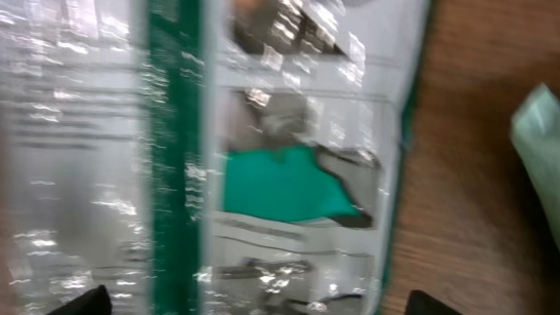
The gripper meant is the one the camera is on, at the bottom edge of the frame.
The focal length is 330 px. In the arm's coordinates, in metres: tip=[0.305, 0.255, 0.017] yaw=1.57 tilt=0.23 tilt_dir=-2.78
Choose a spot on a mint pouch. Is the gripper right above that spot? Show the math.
Mint pouch: pixel (557, 154)
Spot straight below the gripper: (263, 262)
Offset right in the picture ~ 0.074 m
Offset up in the picture ~ 0.044 m
Picture right, in the arm's axes = (cos(yaw), sin(yaw)) = (cos(1.57), sin(1.57)) = (0.001, 1.000)
Picture up, in the arm's axes = (-sin(yaw), cos(yaw)) = (-1.000, 0.001)
Move = offset right * picture right + offset up * picture up = 0.074 * (0.001, 1.000) + 0.044 * (-1.000, 0.001) = (-0.044, 0.074) m
New position = tip + move = (0.305, 0.255) + (-0.044, 0.074) = (0.261, 0.329) m
Distance to move = sqrt((-0.044)**2 + 0.074**2) = 0.086 m
Lined up (within 0.02 m)? 0.086 >= 0.02, so no
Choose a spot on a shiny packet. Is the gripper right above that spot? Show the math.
Shiny packet: pixel (270, 185)
Spot straight below the gripper: (263, 262)
Offset right in the picture ~ 0.003 m
Offset up in the picture ~ 0.029 m
Picture right, in the arm's axes = (cos(yaw), sin(yaw)) = (cos(1.57), sin(1.57)) = (0.001, 1.000)
Picture up, in the arm's axes = (-sin(yaw), cos(yaw)) = (-1.000, 0.001)
Move = offset right * picture right + offset up * picture up = 0.003 * (0.001, 1.000) + 0.029 * (-1.000, 0.001) = (-0.029, 0.003) m
New position = tip + move = (0.305, 0.255) + (-0.029, 0.003) = (0.276, 0.258) m
Distance to move = sqrt((-0.029)**2 + 0.003**2) = 0.029 m
Lined up (within 0.02 m)? 0.029 >= 0.02, so no
